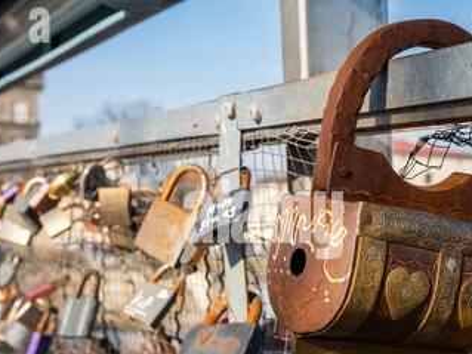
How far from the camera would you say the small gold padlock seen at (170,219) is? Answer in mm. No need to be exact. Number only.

985

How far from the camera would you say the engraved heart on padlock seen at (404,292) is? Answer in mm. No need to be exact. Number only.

708

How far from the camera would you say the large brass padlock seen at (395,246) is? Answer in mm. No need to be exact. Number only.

707

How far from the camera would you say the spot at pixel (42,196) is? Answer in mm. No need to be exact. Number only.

1201

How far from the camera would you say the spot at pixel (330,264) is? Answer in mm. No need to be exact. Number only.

709

